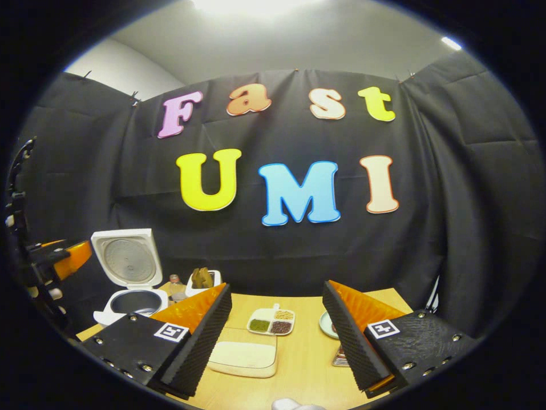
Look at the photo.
distance camera the spot at pixel (431, 200)
No need to be exact.
0.66 metres, roughly.
distance camera the spot at pixel (127, 172)
No need to be exact.
0.83 metres, roughly.
distance camera the spot at pixel (376, 250)
No need to be exact.
0.75 metres, roughly.
distance camera the spot at pixel (120, 228)
No need to be exact.
0.83 metres, roughly.
distance camera the spot at pixel (273, 239)
No need to be exact.
0.81 metres, roughly.
distance camera the spot at pixel (293, 129)
No need to be exact.
0.80 metres, roughly.
